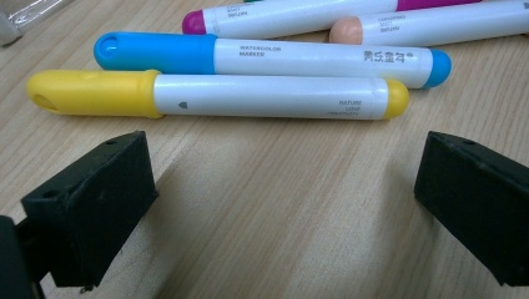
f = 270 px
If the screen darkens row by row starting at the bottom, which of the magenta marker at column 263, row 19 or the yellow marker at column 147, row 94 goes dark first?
the yellow marker
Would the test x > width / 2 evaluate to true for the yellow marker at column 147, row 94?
no
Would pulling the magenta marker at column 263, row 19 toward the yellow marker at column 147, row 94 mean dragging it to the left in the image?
yes
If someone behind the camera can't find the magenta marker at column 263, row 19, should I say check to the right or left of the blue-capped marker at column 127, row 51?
right
